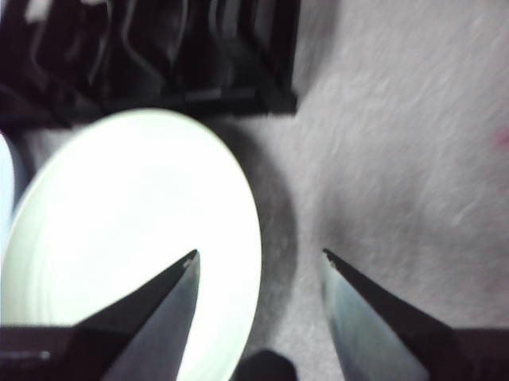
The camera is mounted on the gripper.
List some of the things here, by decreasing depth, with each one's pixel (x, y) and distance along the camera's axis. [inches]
1. white plate: [136, 191], 10.3 in
2. black dish rack: [75, 61], 9.6 in

